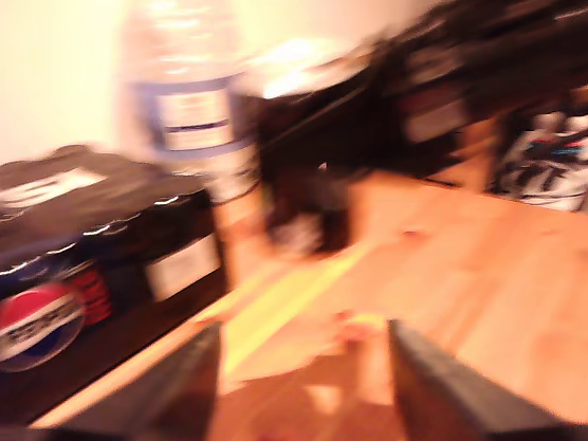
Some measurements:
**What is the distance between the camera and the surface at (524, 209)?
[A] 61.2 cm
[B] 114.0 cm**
A

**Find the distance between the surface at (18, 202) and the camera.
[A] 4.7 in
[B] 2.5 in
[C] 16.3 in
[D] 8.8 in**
C

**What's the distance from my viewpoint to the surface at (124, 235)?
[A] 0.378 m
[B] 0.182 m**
A

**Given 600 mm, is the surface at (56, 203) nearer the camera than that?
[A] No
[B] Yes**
B

